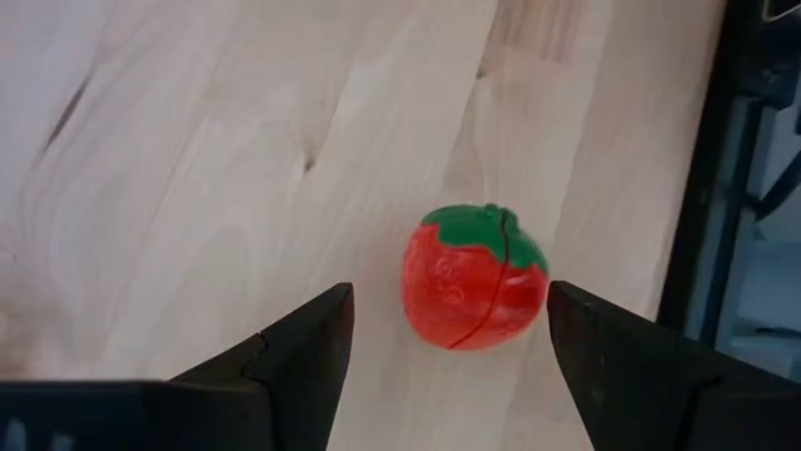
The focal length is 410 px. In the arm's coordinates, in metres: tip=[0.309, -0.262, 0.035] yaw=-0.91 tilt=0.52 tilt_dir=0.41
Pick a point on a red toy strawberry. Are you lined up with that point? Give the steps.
Red toy strawberry: at (473, 261)
Spot straight below the gripper: (435, 300)
Offset right in the picture ≈ 0.009 m
Offset up in the picture ≈ 0.010 m
Picture right, in the arm's axes = (cos(yaw), sin(yaw)) = (cos(-0.91), sin(-0.91)) = (0.614, -0.790)
Picture up, in the arm's axes = (-sin(yaw), cos(yaw)) = (0.790, 0.614)
Move = offset right * picture right + offset up * picture up = 0.009 * (0.614, -0.790) + 0.010 * (0.790, 0.614) = (0.013, -0.001) m
Goal = tip + move = (0.309, -0.262) + (0.013, -0.001) = (0.322, -0.263) m
Distance to move = sqrt(0.013^2 + (-0.001)^2) = 0.013 m
Lined up (within 0.02 m)? 0.013 < 0.02, so yes
